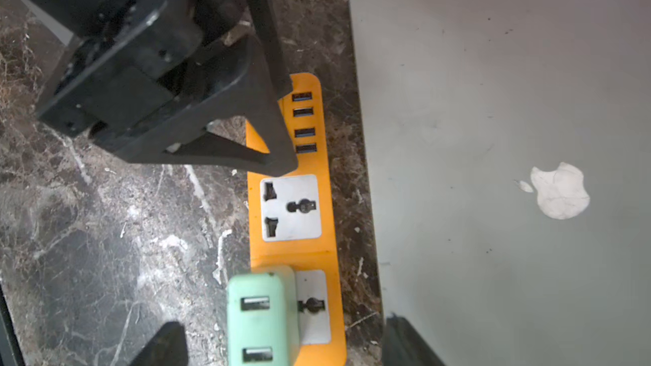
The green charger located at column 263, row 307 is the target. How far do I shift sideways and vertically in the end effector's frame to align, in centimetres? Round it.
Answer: left: 1; down: 3
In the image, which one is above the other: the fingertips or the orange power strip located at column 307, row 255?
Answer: the orange power strip located at column 307, row 255
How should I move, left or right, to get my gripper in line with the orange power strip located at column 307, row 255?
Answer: right
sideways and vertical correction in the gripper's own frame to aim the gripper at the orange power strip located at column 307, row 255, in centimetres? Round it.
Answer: right: 1; down: 5
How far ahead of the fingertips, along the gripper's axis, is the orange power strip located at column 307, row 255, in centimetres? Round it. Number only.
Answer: 8
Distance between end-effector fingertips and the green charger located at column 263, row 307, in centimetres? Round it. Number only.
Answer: 5
